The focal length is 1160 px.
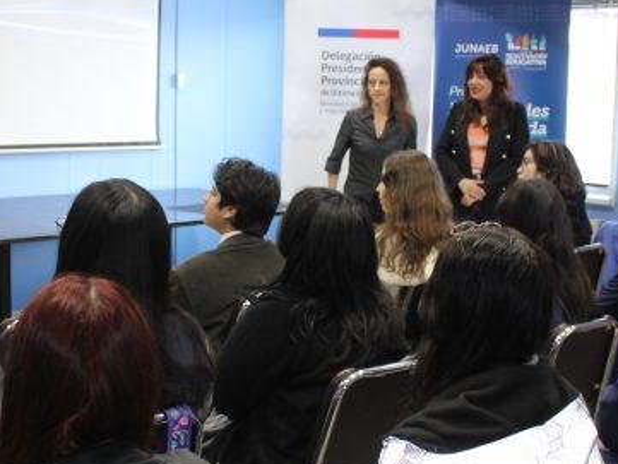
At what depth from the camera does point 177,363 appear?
238 centimetres

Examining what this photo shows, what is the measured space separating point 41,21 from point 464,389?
204 inches

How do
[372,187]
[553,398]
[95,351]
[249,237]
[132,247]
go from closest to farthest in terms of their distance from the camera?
1. [95,351]
2. [553,398]
3. [132,247]
4. [249,237]
5. [372,187]

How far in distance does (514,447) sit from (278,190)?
1826 mm

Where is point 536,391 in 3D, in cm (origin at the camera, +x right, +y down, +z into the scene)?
(33, 23, 172)

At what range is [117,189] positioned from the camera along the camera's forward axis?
245 cm

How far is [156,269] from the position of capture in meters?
2.45

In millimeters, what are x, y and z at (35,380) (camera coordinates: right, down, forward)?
(-334, 182, 1402)

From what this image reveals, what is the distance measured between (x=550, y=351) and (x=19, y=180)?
423 centimetres

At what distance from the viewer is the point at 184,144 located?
23.8 ft

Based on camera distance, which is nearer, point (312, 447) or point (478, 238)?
point (478, 238)

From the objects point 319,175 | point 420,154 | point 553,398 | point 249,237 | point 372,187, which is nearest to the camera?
point 553,398

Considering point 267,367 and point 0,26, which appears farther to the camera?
point 0,26

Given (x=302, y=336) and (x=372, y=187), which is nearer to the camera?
(x=302, y=336)

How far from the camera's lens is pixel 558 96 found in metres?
6.71

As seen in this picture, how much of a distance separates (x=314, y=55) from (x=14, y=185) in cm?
200

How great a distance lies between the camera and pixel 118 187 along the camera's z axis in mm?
2457

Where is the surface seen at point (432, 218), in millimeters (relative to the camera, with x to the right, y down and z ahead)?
(399, -44, 3788)

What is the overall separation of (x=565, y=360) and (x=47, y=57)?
4239 millimetres

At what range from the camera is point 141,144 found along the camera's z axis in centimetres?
699

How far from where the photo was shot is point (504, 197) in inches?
137

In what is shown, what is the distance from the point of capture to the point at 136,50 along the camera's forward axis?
22.5 ft

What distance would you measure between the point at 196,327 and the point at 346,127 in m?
3.82
